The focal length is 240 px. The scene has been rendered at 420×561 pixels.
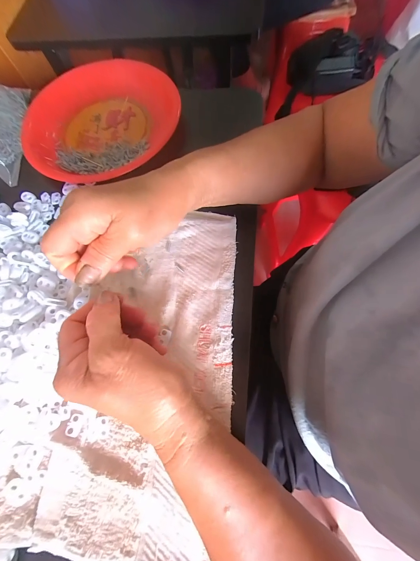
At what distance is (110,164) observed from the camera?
327 mm

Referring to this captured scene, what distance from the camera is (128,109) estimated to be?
0.367 metres

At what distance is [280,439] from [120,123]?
51.4cm

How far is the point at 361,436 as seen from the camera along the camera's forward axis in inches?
7.32

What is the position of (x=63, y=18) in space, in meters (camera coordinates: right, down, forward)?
(-0.299, -0.532, 0.482)

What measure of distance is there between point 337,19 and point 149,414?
56.12 inches

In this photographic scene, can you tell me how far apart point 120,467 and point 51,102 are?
49.9 centimetres

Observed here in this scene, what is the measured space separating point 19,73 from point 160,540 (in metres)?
0.801

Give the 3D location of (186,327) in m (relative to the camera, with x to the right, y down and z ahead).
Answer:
(-0.025, 0.050, 0.253)

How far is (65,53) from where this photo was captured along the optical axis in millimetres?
458

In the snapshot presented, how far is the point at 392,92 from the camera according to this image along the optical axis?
0.634ft

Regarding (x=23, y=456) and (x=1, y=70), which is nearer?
(x=23, y=456)

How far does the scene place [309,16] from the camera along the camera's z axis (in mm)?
914

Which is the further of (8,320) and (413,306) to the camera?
(8,320)

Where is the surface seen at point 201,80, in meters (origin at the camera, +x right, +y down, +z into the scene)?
(-0.018, -0.437, 0.519)

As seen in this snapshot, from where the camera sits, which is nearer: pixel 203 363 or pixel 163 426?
pixel 163 426

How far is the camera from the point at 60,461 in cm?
21.9

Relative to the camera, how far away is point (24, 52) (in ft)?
1.555

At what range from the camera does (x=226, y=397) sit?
0.745 feet

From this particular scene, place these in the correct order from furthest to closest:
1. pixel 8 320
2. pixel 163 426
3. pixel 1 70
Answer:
1. pixel 1 70
2. pixel 8 320
3. pixel 163 426

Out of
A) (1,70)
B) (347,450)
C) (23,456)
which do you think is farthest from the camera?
(1,70)

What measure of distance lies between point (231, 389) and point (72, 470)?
0.534 ft

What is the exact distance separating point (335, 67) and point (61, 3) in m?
0.694
